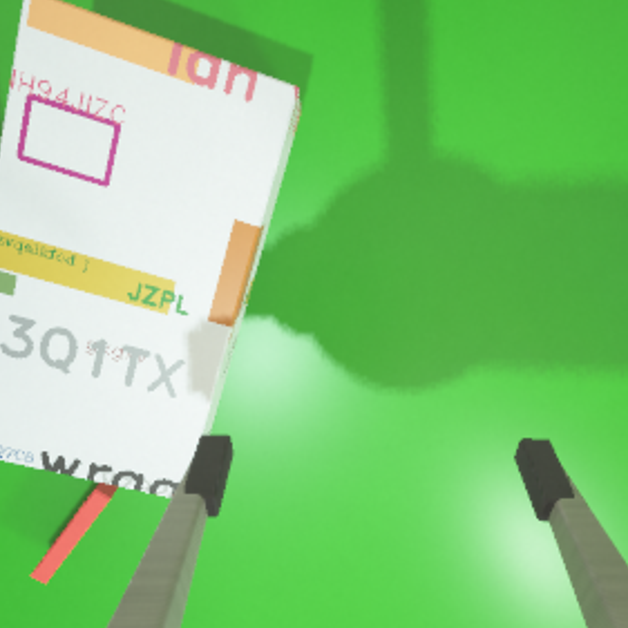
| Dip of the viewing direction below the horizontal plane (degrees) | 76 degrees |
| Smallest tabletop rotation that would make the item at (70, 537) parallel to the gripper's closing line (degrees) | 53 degrees |
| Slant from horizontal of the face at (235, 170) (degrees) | 0 degrees |
